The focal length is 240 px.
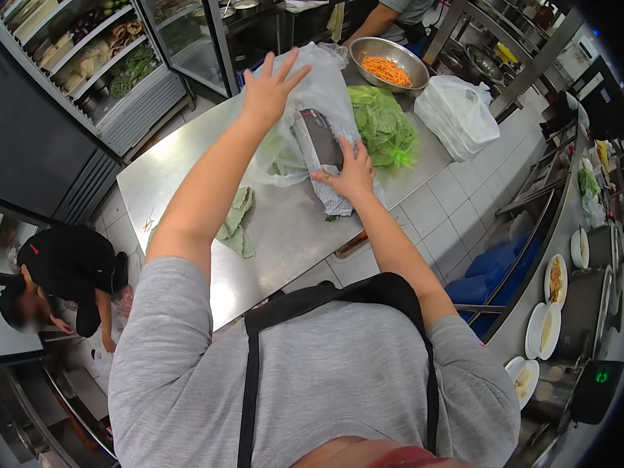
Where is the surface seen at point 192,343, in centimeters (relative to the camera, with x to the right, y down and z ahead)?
(-9.4, 8.8, 16.0)

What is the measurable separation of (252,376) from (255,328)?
0.172 ft

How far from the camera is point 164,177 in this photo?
1.653 ft

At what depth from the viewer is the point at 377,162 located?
51.3 cm

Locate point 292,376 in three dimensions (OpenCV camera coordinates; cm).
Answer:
(-1.4, 11.7, 17.3)

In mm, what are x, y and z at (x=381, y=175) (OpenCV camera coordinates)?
(172, -142, 556)

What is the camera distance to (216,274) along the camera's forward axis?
459 millimetres

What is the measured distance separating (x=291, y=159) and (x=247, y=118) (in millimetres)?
187

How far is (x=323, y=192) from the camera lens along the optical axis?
1.615 ft

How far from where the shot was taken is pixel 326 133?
46.6 centimetres

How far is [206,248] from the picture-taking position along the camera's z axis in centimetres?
25.2

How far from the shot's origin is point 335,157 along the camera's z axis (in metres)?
0.471

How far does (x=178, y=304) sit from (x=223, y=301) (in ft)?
0.921

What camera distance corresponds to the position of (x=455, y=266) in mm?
1397

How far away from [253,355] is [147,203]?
19.46 inches

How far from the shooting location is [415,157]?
514 millimetres
